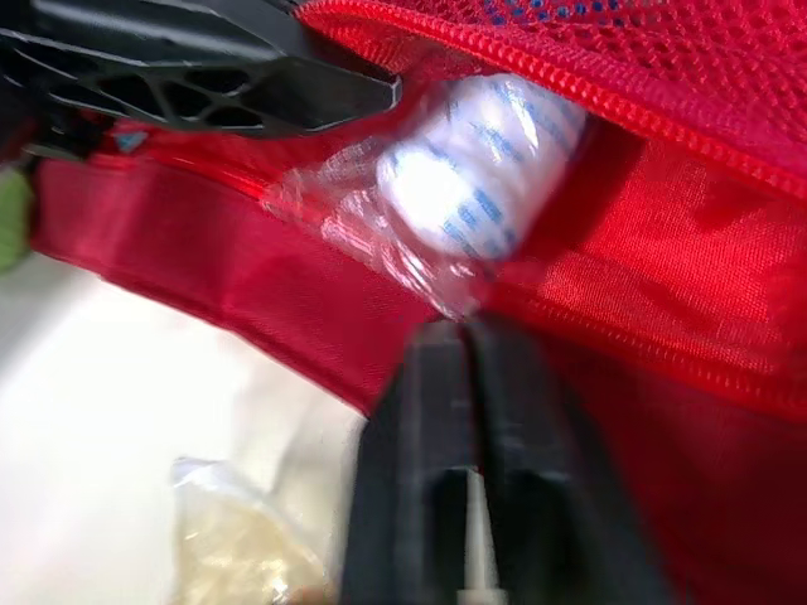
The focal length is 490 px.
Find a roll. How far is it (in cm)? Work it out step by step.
Position in the image: (473, 156)
Endpoints: (368, 265), (481, 75)
Apparent span = √((481 - 368)² + (265 - 75)²) = 221 px
Real span ≈ 4.4 cm
Distance = focal length × real span / apparent span = 490 × 4.4 / 221 = 9.8 cm
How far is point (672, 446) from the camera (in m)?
0.083
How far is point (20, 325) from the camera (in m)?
0.179
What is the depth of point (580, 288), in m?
0.099
